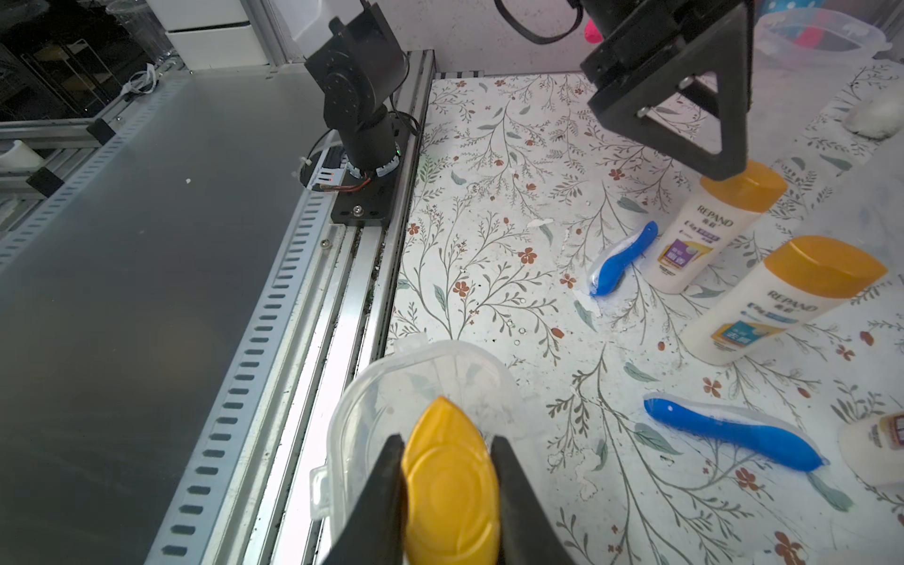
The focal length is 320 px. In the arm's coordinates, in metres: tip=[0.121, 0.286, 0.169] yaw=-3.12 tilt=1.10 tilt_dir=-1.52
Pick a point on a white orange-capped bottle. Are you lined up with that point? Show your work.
White orange-capped bottle: at (817, 271)
Where the gripper would land if lowered straight down: (450, 456)
Error right in the picture ≈ 0.195 m
Error up in the picture ≈ 0.088 m
Picture right, in the arm's axes = (cos(yaw), sin(yaw)) = (cos(-3.12), sin(-3.12)) = (-1.000, -0.022)
Picture up, in the arm's axes = (-sin(yaw), cos(yaw)) = (0.022, -1.000)
Move = error right × picture right + error up × picture up = 0.195 × (-1.000, -0.022) + 0.088 × (0.022, -1.000) = (-0.193, -0.092) m
Target = tip + move = (0.121, 0.286) + (-0.193, -0.092) = (-0.072, 0.194) m
Length of the move = √((-0.193)² + (-0.092)²) = 0.214 m
Lined up (within 0.02 m)? 0.214 ≥ 0.02, so no
